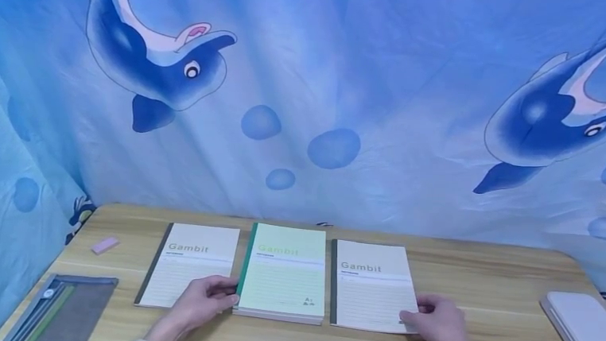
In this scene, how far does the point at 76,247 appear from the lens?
65.2 cm

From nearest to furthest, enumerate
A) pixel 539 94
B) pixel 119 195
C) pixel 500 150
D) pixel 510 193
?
pixel 539 94 < pixel 500 150 < pixel 510 193 < pixel 119 195

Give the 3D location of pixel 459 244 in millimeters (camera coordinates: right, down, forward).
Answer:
(331, 175, 798)

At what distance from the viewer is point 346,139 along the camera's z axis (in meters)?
0.633

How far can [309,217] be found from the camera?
779mm

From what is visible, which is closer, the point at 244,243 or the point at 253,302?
the point at 253,302

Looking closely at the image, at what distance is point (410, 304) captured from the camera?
0.626 metres

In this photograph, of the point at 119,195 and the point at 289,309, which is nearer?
the point at 289,309

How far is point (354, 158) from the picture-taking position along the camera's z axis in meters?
0.657

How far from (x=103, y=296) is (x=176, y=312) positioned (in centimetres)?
18.5

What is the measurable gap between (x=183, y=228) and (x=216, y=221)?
68 mm

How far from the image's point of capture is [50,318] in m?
0.523

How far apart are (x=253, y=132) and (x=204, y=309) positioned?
32.4 centimetres

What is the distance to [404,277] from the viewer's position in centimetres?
69.3

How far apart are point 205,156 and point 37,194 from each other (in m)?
0.282

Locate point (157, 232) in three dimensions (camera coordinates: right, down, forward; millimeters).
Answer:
(-287, 136, 703)

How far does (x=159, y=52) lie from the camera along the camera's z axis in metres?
0.538

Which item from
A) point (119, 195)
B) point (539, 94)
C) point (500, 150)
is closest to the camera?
point (539, 94)

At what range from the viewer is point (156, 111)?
0.620 m

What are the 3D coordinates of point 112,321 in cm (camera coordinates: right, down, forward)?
(-29.8, 26.1, 53.7)

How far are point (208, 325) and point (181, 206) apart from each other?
314mm

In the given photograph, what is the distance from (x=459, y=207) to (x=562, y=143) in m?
0.191
